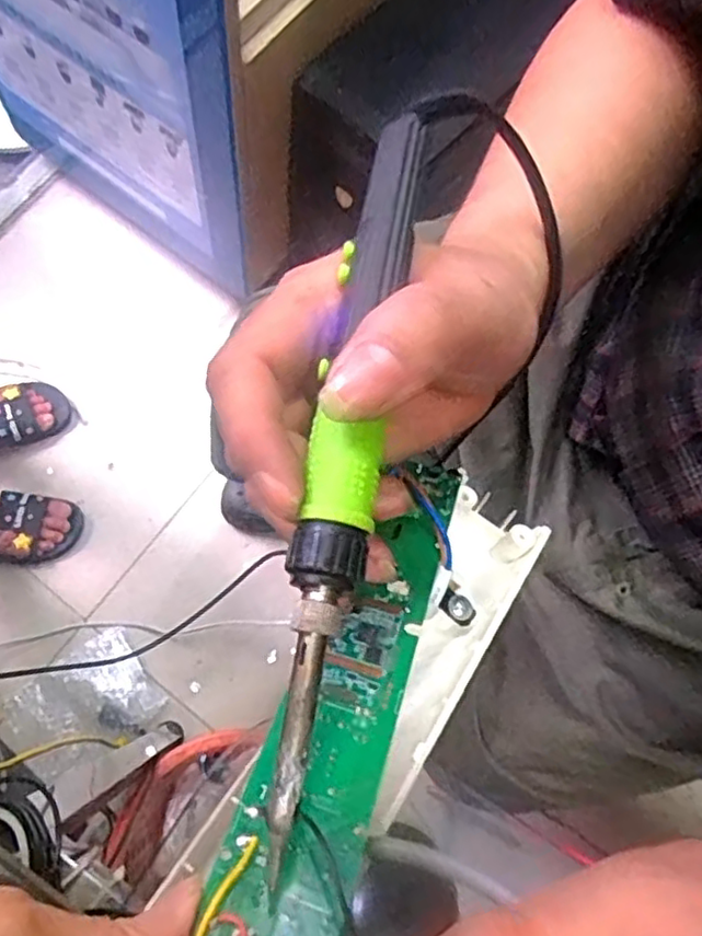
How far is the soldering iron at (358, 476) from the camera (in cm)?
19.5
